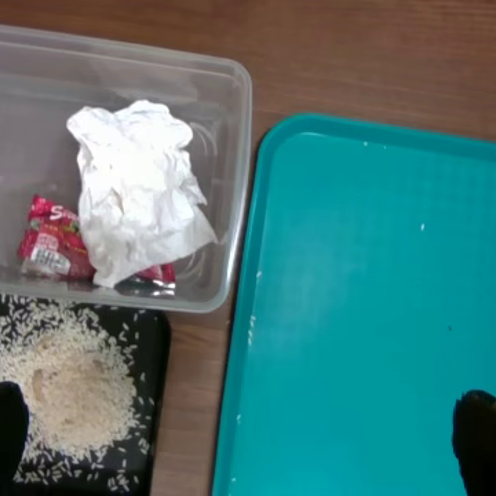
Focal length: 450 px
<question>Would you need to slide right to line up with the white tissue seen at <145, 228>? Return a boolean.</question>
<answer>False</answer>
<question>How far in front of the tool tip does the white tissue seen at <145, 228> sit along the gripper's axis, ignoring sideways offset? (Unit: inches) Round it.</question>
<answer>11in forward.</answer>
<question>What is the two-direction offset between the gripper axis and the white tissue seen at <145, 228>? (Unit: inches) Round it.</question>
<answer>3in left, then 3in down.</answer>
